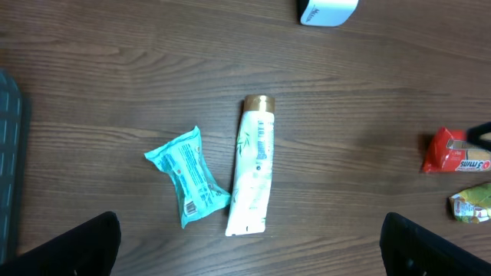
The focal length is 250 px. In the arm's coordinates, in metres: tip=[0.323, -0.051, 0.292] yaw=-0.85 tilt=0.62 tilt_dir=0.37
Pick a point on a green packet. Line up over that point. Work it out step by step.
Green packet: pixel (178, 158)
Going straight down, the gripper lands at: (200, 183)
Gap right in the picture ≈ -0.032 m
Gap up in the picture ≈ 0.035 m
Picture right, in the arm's axes = (cos(yaw), sin(yaw)) = (cos(-0.85), sin(-0.85)) = (0.660, -0.751)
Picture up, in the arm's axes = (-sin(yaw), cos(yaw)) = (0.751, 0.660)
Move = gap right * picture right + gap up * picture up = -0.032 * (0.660, -0.751) + 0.035 * (0.751, 0.660) = (0.005, 0.047) m
Goal = tip + move = (0.323, -0.051) + (0.005, 0.047) = (0.328, -0.004) m
Length of the move = sqrt(0.005^2 + 0.047^2) = 0.047 m
Already lined up (within 0.02 m)? 0.047 >= 0.02, so no
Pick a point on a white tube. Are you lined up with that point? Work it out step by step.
White tube: pixel (255, 152)
Going straight down, the gripper lands at: (200, 183)
Gap right in the picture ≈ 0.076 m
Gap up in the picture ≈ 0.046 m
Picture right, in the arm's axes = (cos(yaw), sin(yaw)) = (cos(-0.85), sin(-0.85)) = (0.660, -0.751)
Picture up, in the arm's axes = (-sin(yaw), cos(yaw)) = (0.751, 0.660)
Move = gap right * picture right + gap up * picture up = 0.076 * (0.660, -0.751) + 0.046 * (0.751, 0.660) = (0.085, -0.027) m
Goal = tip + move = (0.323, -0.051) + (0.085, -0.027) = (0.408, -0.078) m
Length of the move = sqrt(0.085^2 + (-0.027)^2) = 0.089 m
Lined up (within 0.02 m)? 0.089 >= 0.02, so no
